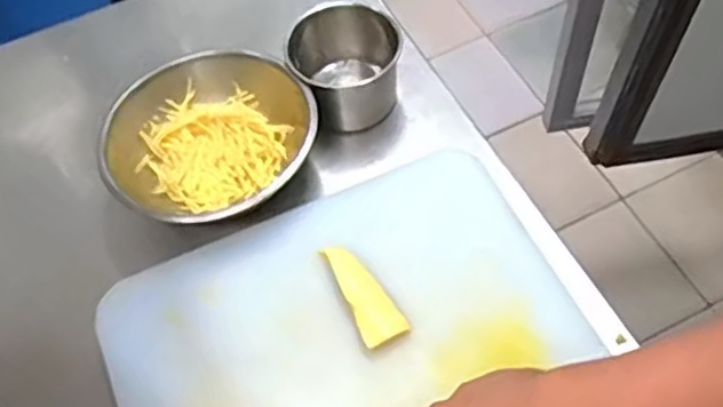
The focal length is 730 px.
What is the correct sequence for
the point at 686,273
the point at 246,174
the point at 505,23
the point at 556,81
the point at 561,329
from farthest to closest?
the point at 505,23 > the point at 686,273 > the point at 556,81 > the point at 246,174 > the point at 561,329

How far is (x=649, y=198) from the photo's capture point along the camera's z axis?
1.644 meters

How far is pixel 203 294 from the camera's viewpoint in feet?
2.183

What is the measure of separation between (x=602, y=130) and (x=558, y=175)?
0.603 m

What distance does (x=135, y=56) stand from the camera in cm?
97.8

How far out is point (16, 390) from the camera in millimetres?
655

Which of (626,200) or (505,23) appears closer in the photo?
(626,200)

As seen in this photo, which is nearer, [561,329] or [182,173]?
[561,329]

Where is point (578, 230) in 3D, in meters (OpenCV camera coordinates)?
(0.492, 0.061, 1.647)

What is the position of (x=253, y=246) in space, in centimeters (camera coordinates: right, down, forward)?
(-10.2, 4.0, 68.3)

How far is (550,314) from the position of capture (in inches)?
24.87

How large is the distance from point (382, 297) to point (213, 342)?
155 mm

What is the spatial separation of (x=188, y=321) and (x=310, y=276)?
117 mm

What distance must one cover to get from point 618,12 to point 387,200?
4.277ft

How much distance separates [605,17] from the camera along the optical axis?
1.766 metres

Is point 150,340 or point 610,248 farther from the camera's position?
point 610,248

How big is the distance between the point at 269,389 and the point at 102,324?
0.546 feet

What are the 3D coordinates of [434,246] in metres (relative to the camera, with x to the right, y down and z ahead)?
(0.066, 0.039, 0.662)

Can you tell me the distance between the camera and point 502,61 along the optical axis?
1.896 metres

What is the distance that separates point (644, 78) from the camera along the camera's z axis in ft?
3.233

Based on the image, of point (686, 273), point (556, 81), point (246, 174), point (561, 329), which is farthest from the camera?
point (686, 273)

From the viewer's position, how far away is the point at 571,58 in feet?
3.774

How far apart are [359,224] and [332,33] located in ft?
0.701
